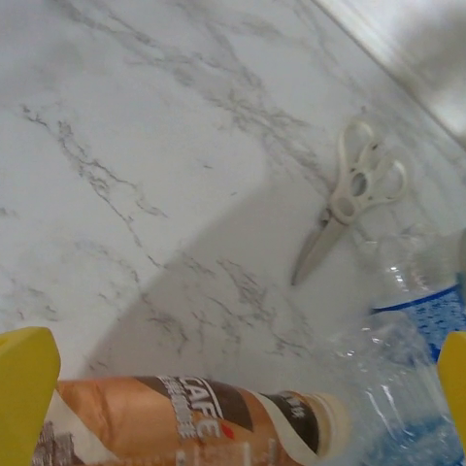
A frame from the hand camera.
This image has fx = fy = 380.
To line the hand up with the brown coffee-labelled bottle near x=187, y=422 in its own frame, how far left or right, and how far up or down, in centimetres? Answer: It's 2.2 cm to the left and 5.6 cm down.
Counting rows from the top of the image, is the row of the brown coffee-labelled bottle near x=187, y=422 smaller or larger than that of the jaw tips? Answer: The row number is larger for the brown coffee-labelled bottle near x=187, y=422.
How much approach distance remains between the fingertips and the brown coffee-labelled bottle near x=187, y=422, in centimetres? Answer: The brown coffee-labelled bottle near x=187, y=422 is 1.7 cm ahead.
